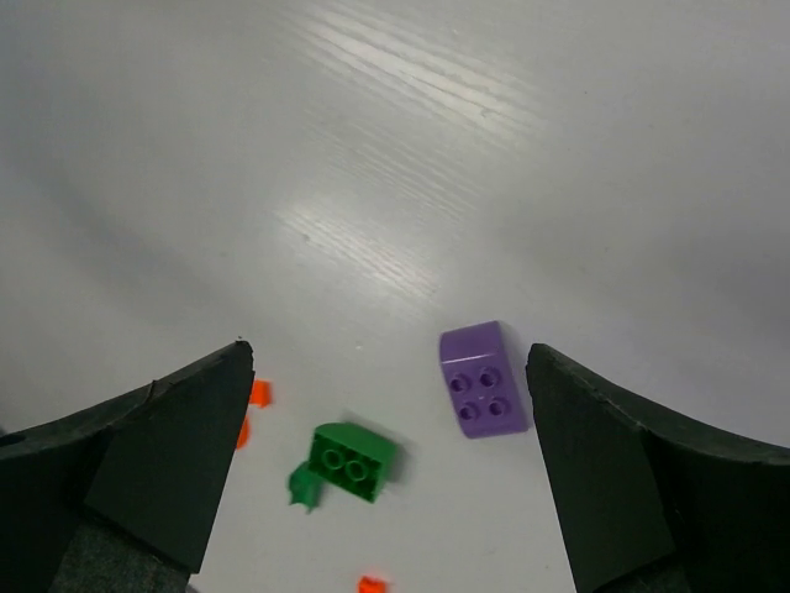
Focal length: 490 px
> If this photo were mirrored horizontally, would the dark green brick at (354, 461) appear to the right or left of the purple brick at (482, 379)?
Right.
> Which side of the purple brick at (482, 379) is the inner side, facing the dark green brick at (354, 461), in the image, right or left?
Left.
